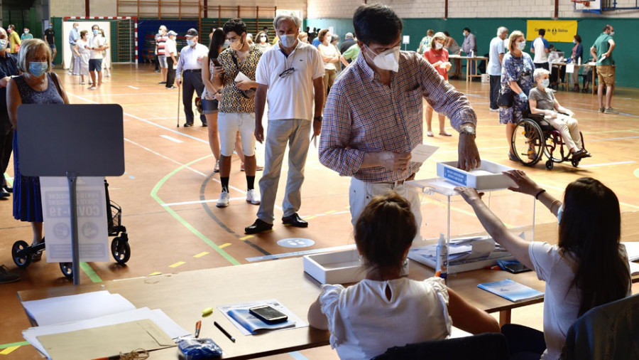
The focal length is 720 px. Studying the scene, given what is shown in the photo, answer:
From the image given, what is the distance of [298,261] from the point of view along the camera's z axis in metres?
3.36

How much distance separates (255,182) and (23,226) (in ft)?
9.23

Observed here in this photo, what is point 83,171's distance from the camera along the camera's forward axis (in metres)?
3.70

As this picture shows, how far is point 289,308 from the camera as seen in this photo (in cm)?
279

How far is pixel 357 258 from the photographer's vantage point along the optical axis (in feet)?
10.4

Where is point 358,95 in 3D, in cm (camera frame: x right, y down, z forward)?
(19, -41, 353)

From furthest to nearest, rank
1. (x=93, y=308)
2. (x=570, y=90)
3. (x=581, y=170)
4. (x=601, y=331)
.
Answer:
(x=570, y=90)
(x=581, y=170)
(x=93, y=308)
(x=601, y=331)

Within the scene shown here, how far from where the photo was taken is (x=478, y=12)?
2536 centimetres

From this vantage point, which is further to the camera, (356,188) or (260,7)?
(260,7)

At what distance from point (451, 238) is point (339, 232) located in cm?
330

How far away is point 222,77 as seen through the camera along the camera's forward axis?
7.21 meters

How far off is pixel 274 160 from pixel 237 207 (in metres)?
1.28

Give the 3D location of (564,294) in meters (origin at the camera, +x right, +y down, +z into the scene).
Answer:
(0.85, 0.40, 2.48)

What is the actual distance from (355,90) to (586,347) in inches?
67.6

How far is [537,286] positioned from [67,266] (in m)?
3.60

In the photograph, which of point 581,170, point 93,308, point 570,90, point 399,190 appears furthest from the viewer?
point 570,90

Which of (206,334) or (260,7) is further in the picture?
(260,7)

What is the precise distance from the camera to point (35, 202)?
5.37 meters

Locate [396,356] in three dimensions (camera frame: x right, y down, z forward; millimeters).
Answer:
(227, 520, 2115)

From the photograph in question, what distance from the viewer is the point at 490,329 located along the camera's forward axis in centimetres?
253

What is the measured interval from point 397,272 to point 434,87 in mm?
1575

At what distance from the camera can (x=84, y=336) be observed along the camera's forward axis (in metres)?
2.49

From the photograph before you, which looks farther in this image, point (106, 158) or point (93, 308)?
point (106, 158)
